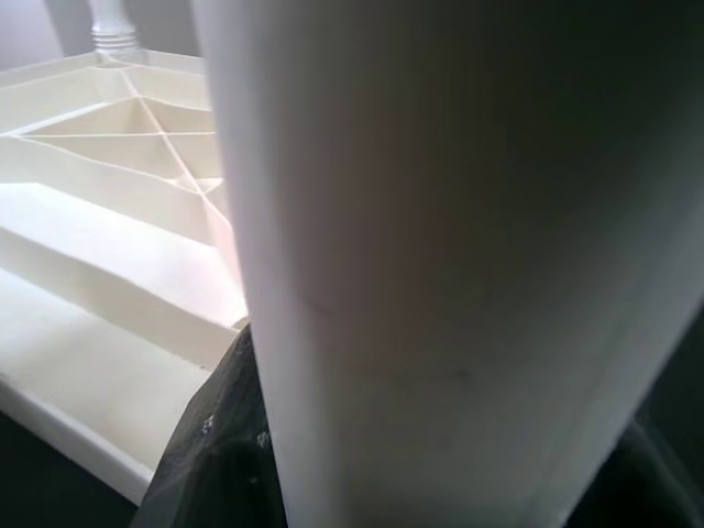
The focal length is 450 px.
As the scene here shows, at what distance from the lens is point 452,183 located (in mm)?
44

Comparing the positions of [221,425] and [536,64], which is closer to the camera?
[536,64]

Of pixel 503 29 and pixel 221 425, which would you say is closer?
pixel 503 29

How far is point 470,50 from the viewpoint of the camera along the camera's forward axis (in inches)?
1.56

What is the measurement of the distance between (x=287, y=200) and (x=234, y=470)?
0.04 meters

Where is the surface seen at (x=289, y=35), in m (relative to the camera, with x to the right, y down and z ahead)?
(-0.006, -0.022, 0.044)

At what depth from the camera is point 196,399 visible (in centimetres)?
6.4

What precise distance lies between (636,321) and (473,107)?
36 mm

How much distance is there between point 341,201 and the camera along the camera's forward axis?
0.05 m

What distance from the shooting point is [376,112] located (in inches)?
1.71

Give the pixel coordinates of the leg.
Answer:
(439, 264)

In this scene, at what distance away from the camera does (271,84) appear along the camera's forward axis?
0.156ft

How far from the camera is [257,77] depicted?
48 millimetres

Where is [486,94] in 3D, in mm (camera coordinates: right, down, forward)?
(12, -15, 41)

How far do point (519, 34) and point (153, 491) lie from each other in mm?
66

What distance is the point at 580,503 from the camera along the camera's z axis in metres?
0.06
